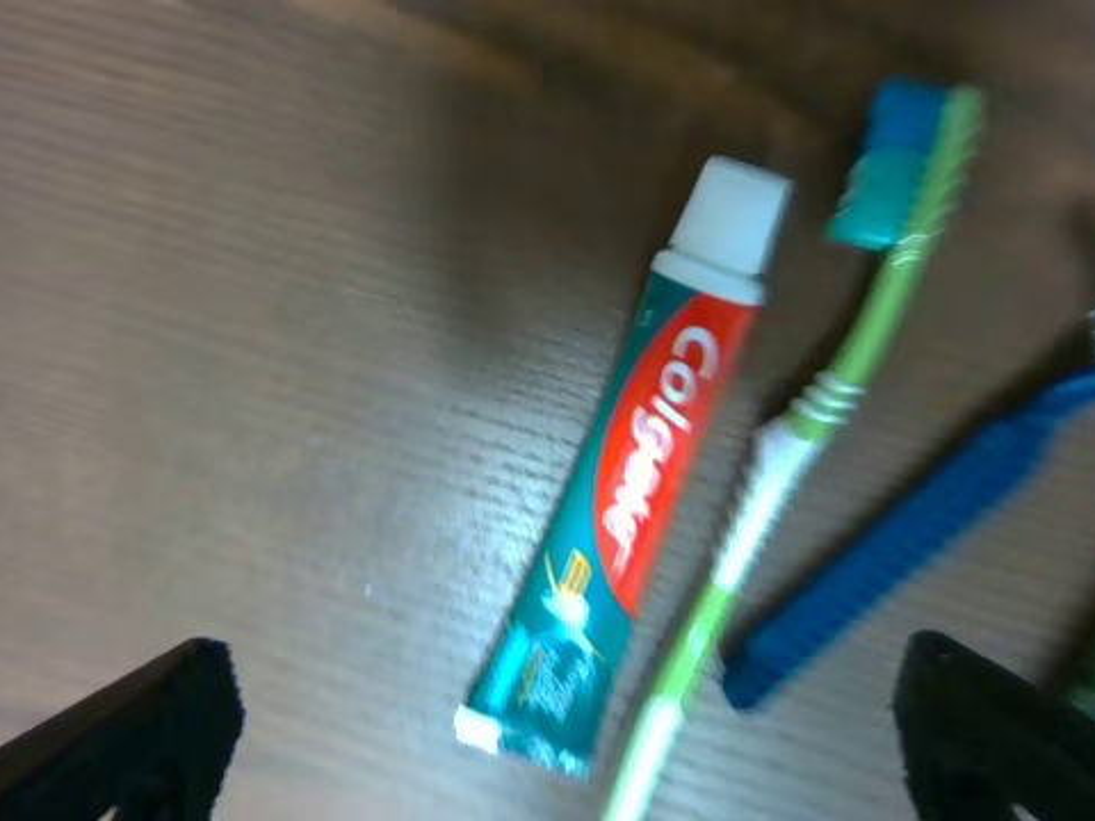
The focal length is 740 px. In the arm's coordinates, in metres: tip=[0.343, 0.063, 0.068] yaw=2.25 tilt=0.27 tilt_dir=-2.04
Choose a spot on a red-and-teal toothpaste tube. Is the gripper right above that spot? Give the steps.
Red-and-teal toothpaste tube: at (626, 466)
Going straight down, the gripper lands at: (576, 510)
Error right in the picture ≈ 0.010 m
Error up in the picture ≈ 0.011 m
Picture right, in the arm's axes = (cos(yaw), sin(yaw)) = (cos(2.25), sin(2.25)) = (-0.628, 0.778)
Picture up, in the arm's axes = (-sin(yaw), cos(yaw)) = (-0.778, -0.628)
Move = error right × picture right + error up × picture up = 0.010 × (-0.628, 0.778) + 0.011 × (-0.778, -0.628) = (-0.015, 0.001) m
Goal = tip + move = (0.343, 0.063) + (-0.015, 0.001) = (0.328, 0.064) m
Length of the move = √((-0.015)² + 0.001²) = 0.015 m
Lined up (within 0.02 m)? 0.015 < 0.02, so yes
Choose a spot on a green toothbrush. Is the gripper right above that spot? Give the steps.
Green toothbrush: at (795, 423)
Going straight down, the gripper lands at: (576, 510)
Error right in the picture ≈ 0.046 m
Error up in the picture ≈ 0.017 m
Picture right, in the arm's axes = (cos(yaw), sin(yaw)) = (cos(2.25), sin(2.25)) = (-0.628, 0.778)
Picture up, in the arm's axes = (-sin(yaw), cos(yaw)) = (-0.778, -0.628)
Move = error right × picture right + error up × picture up = 0.046 × (-0.628, 0.778) + 0.017 × (-0.778, -0.628) = (-0.042, 0.025) m
Goal = tip + move = (0.343, 0.063) + (-0.042, 0.025) = (0.301, 0.088) m
Length of the move = √((-0.042)² + 0.025²) = 0.049 m
Lined up (within 0.02 m)? 0.049 ≥ 0.02, so no
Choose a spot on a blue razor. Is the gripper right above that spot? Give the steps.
Blue razor: at (934, 537)
Going straight down, the gripper lands at: (576, 510)
Error right in the picture ≈ 0.076 m
Error up in the picture ≈ -0.006 m
Picture right, in the arm's axes = (cos(yaw), sin(yaw)) = (cos(2.25), sin(2.25)) = (-0.628, 0.778)
Picture up, in the arm's axes = (-sin(yaw), cos(yaw)) = (-0.778, -0.628)
Move = error right × picture right + error up × picture up = 0.076 × (-0.628, 0.778) + (-0.006) × (-0.778, -0.628) = (-0.043, 0.063) m
Goal = tip + move = (0.343, 0.063) + (-0.043, 0.063) = (0.300, 0.126) m
Length of the move = √((-0.043)² + 0.063²) = 0.076 m
Lined up (within 0.02 m)? 0.076 ≥ 0.02, so no
